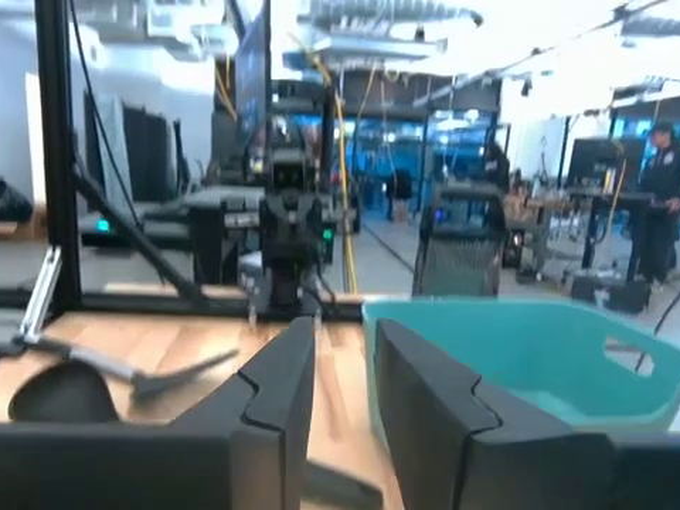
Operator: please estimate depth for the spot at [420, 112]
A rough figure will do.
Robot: about 239 inches
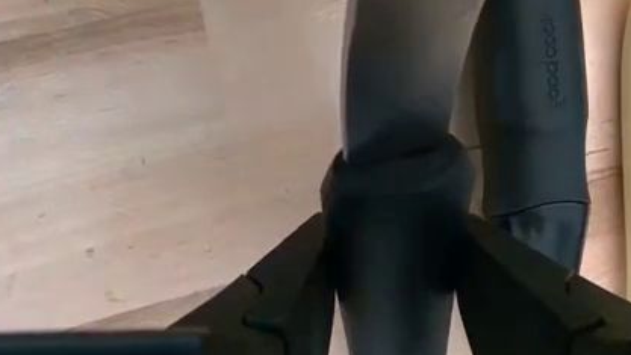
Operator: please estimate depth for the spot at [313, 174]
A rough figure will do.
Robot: about 6 inches
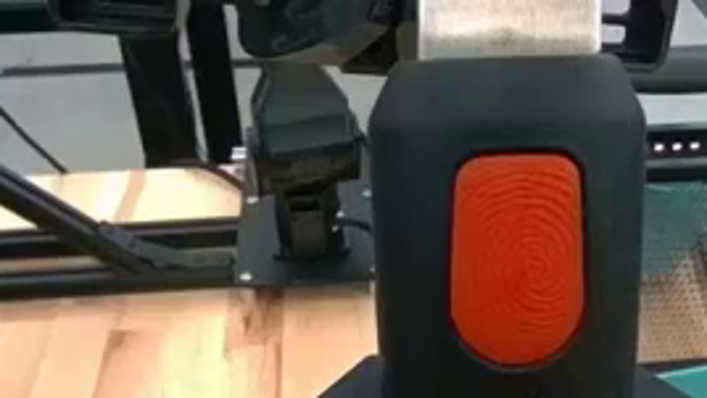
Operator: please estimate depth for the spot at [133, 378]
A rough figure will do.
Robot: about 26 inches
